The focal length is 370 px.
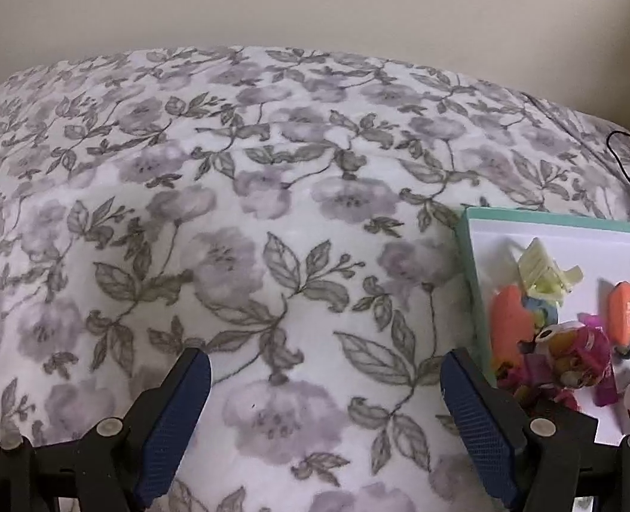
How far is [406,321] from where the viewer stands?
26.2cm

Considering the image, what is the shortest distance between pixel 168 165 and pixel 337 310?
22.4cm

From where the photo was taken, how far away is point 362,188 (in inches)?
13.06

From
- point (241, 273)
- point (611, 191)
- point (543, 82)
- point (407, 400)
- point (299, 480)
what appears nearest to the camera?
point (299, 480)

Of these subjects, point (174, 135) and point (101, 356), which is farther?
point (174, 135)

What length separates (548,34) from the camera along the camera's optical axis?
1.333ft

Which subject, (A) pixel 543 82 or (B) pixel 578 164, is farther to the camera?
(A) pixel 543 82

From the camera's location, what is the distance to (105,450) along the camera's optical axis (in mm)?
63

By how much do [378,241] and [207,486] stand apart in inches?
8.90

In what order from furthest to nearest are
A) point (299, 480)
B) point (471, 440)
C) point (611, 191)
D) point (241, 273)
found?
point (611, 191)
point (241, 273)
point (299, 480)
point (471, 440)

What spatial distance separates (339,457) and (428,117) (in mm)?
371

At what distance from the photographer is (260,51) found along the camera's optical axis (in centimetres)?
48.9

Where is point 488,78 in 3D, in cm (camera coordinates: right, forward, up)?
(27.7, 49.2, 28.6)

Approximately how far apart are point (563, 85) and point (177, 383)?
2.210ft

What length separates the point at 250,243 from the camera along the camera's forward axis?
0.30 metres

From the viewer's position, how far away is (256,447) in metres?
0.21

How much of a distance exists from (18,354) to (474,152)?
0.49m

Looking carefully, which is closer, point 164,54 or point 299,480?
point 299,480

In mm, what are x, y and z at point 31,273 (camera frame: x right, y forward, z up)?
(-270, 273, -16)

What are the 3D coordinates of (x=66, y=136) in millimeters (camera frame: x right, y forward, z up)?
(-331, 387, 159)

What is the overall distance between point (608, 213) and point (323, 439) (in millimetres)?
400

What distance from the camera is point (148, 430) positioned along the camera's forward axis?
0.07 m

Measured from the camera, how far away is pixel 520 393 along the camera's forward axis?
191mm
